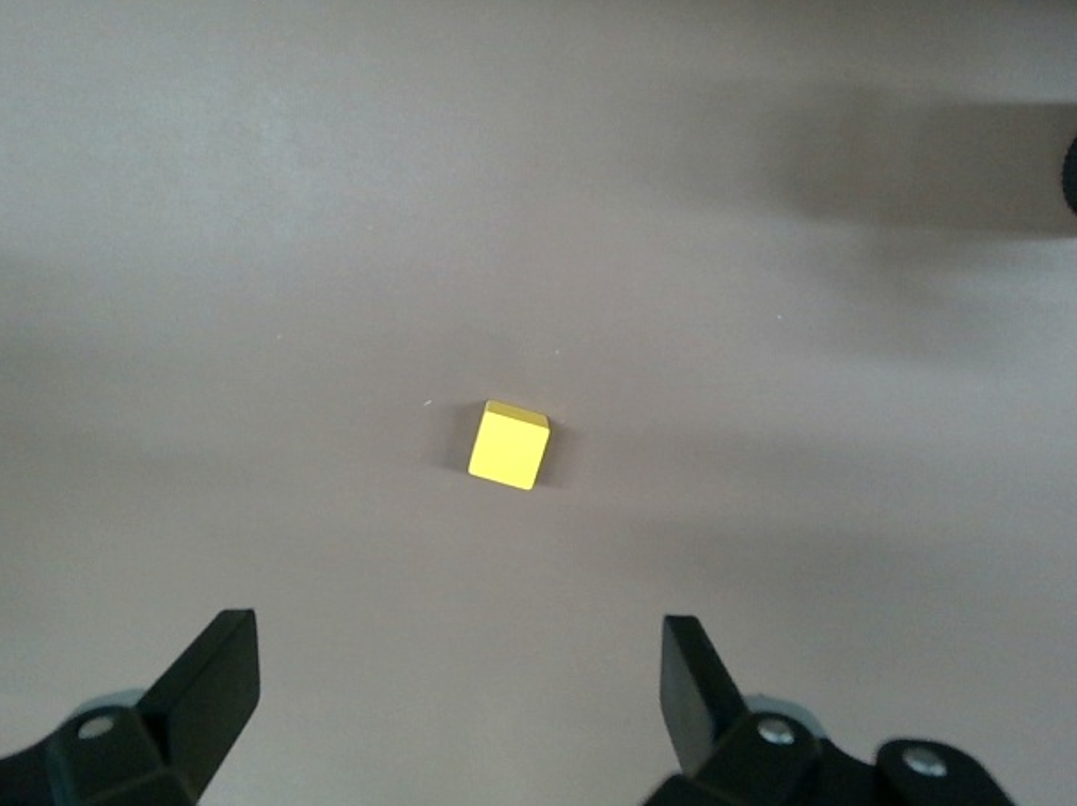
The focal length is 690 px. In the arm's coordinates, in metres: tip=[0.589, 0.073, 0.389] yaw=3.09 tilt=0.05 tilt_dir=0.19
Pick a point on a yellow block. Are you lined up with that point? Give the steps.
Yellow block: pixel (513, 433)
Where the gripper would land: (518, 393)
Offset right in the picture ~ -0.003 m
Offset up in the picture ~ -0.023 m
Picture right, in the arm's axes = (cos(yaw), sin(yaw)) = (cos(3.09), sin(3.09)) = (-0.999, 0.052)
Picture up, in the arm's axes = (-sin(yaw), cos(yaw)) = (-0.052, -0.999)
Move = offset right * picture right + offset up * picture up = -0.003 * (-0.999, 0.052) + (-0.023) * (-0.052, -0.999) = (0.004, 0.023) m
New position = tip + move = (0.589, 0.073) + (0.004, 0.023) = (0.593, 0.096) m
Length of the move = sqrt(0.004**2 + 0.023**2) = 0.023 m
Lined up (within 0.02 m)? 0.023 >= 0.02, so no
